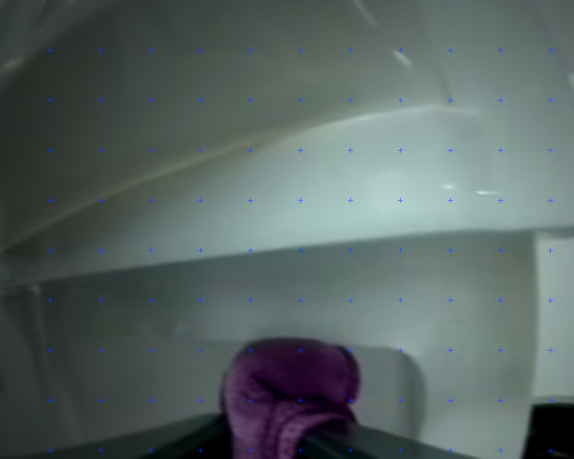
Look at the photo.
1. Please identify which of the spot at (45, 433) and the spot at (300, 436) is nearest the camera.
spot at (300, 436)
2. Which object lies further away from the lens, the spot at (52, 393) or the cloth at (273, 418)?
spot at (52, 393)
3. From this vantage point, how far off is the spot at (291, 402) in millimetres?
80
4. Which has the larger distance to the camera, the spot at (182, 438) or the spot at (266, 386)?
spot at (266, 386)
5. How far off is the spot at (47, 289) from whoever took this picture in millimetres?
151
